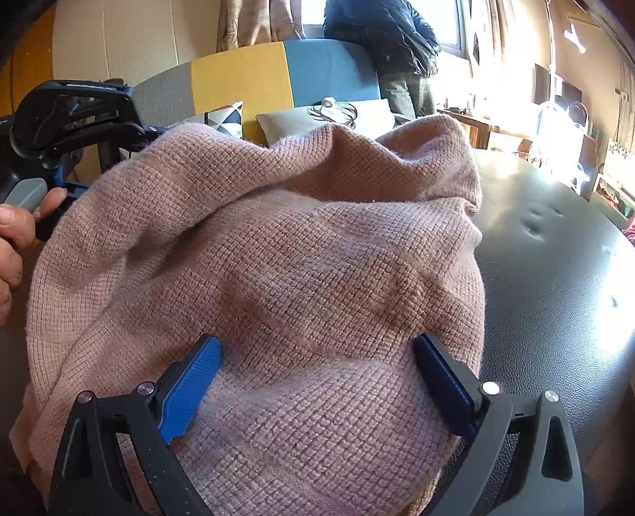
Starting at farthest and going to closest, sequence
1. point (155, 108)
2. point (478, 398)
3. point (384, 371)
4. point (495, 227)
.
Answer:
point (155, 108) > point (495, 227) > point (384, 371) > point (478, 398)

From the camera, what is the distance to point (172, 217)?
10.8 cm

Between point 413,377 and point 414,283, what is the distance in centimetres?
4.2

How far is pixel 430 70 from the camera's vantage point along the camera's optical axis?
767 mm

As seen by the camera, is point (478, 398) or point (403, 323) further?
point (403, 323)

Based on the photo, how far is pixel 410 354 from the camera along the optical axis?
0.323ft

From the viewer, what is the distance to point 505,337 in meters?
0.150

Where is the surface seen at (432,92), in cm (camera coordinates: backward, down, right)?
(-90.2, -79.4, 55.2)

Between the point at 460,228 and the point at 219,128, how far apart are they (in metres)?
0.839

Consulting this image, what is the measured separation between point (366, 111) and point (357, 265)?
2.934 feet

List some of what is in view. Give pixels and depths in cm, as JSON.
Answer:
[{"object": "dusty-pink waffle-knit sweater", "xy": [279, 279], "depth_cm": 11.2}]

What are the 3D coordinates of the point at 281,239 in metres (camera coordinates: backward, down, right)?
(-0.121, -0.009, -0.018)

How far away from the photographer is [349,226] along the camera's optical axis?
0.408 ft

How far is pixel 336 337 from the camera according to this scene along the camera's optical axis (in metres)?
0.101

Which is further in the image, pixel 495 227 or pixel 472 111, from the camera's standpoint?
pixel 472 111

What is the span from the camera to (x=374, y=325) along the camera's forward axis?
10.3cm

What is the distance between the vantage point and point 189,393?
0.076 metres

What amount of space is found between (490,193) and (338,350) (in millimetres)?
389
